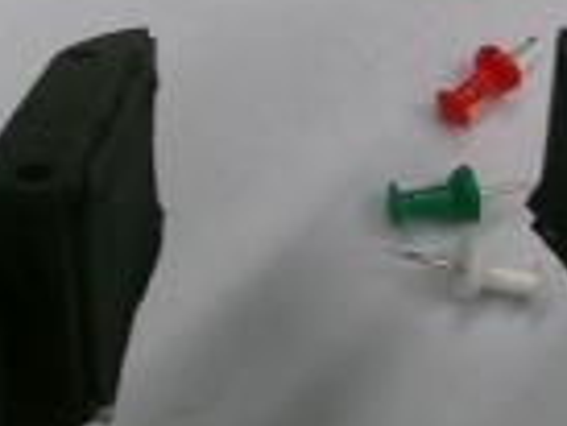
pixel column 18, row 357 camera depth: 8 centimeters
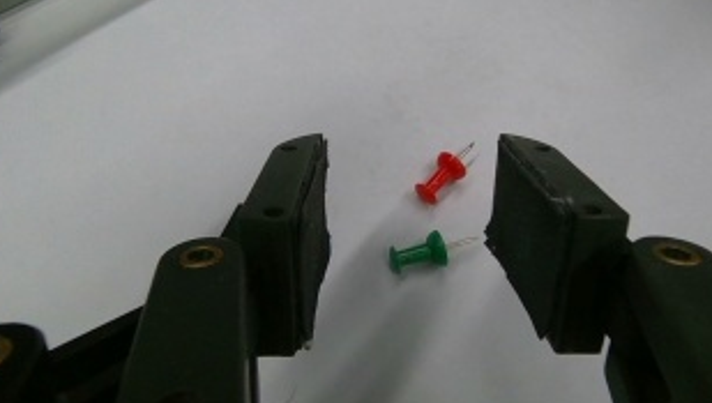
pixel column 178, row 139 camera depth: 14 centimeters
